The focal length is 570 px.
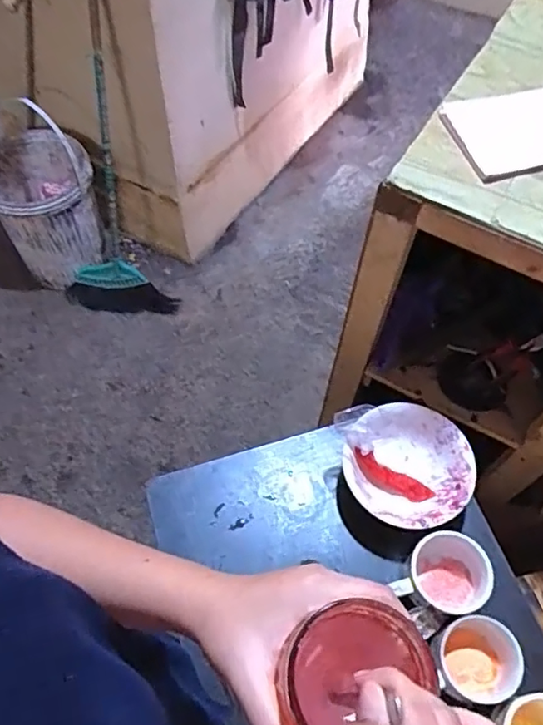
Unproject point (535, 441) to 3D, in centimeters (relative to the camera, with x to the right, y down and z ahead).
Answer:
(35.3, 10.7, 77.2)

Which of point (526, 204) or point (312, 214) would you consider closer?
point (526, 204)

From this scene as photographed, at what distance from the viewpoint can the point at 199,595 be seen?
35.4 centimetres

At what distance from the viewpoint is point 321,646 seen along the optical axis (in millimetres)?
307

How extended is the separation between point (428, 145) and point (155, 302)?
45.74 inches

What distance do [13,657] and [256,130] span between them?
1.663 metres

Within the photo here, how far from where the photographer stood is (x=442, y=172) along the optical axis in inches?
23.04

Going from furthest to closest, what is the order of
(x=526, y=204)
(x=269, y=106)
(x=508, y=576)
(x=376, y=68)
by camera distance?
(x=376, y=68)
(x=269, y=106)
(x=508, y=576)
(x=526, y=204)

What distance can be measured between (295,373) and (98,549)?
1184mm

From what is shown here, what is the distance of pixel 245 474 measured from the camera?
2.397 feet

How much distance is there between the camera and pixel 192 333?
64.31 inches

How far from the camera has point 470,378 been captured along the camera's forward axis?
2.696 feet

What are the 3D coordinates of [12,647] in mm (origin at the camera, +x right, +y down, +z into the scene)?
(-127, 140, 274)

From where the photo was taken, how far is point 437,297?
0.817 meters

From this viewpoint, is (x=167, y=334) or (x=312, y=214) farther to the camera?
(x=312, y=214)

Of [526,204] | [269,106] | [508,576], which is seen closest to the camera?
[526,204]

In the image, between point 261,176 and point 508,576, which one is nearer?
point 508,576

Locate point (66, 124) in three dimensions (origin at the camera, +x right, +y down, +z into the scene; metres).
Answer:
(-0.525, -0.607, 1.483)

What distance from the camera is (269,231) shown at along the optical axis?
5.995 feet

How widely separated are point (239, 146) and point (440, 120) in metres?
1.123

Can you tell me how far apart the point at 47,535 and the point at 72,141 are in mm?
1356

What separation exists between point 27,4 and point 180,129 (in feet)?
1.305

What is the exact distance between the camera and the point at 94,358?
5.194ft
